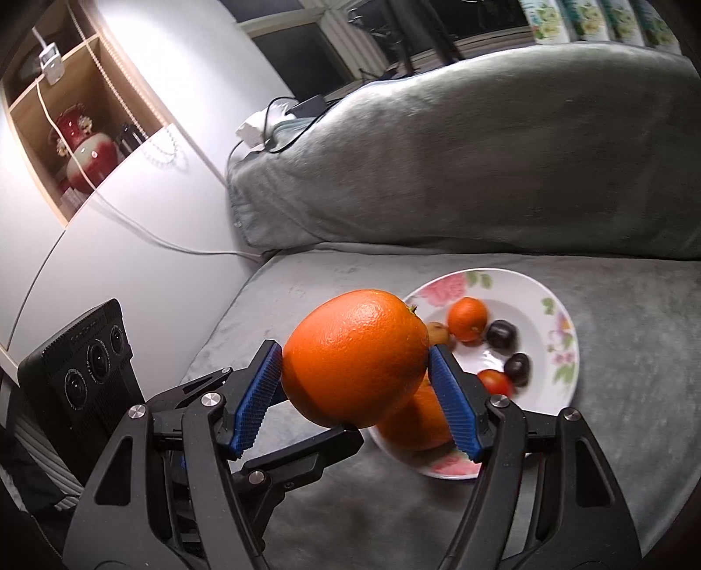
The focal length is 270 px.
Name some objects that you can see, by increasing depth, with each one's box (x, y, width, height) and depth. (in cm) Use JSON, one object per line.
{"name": "red cherry tomato", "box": [477, 369, 36, 29], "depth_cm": 15.5}
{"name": "dark purple grape", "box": [504, 353, 27, 34], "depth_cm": 16.0}
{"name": "white floral plate", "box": [368, 268, 211, 211], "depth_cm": 16.2}
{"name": "dark purple grape", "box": [485, 320, 32, 30], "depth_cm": 18.4}
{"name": "small brown fruit", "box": [426, 321, 29, 29], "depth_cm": 21.7}

